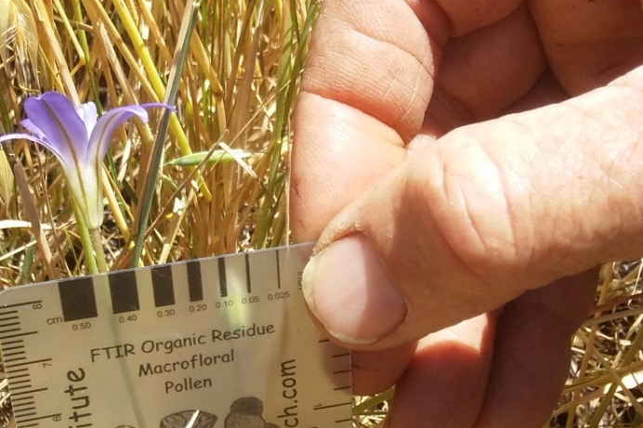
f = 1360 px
[request] I need to know which is nearer the camera, the brodiaea flower located at [74, 142] or the spot at pixel [582, 288]. Tell me briefly.
[reply] The closer one is the brodiaea flower located at [74, 142].
[request] Range to the spot at pixel [372, 330]? Measure in metres. Roughly is fine. Tell me briefly.
[reply] It's roughly 0.27 meters from the lens.
[request] Compute the depth of the spot at pixel [86, 382] in camera coordinates. Measure in metres. Roughly is fine. Tell me briefly.
[reply] About 0.27 meters.
[request] How much is the distance from the spot at pixel [187, 286] to the brodiaea flower located at [74, 142]? Measure in metres. Roughly is fine. Tell me briefly.
[reply] That's roughly 0.04 meters.
[request] Report the depth value at the spot at pixel [187, 286]. Measure in metres. Roughly is fine. Tell me briefly.
[reply] About 0.27 meters.
[request] I'd like to know the distance between the spot at pixel [372, 330] and the spot at pixel [582, 288]. Measure in metres. Roughly is fine. Tell me briefly.
[reply] It's about 0.09 meters.
